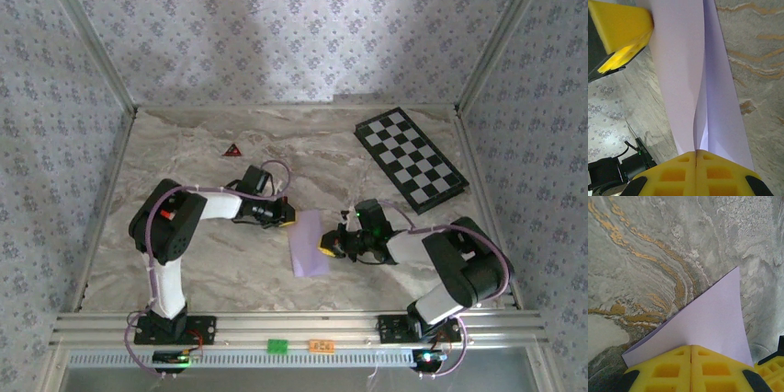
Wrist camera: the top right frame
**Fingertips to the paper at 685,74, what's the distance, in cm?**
5.5 cm

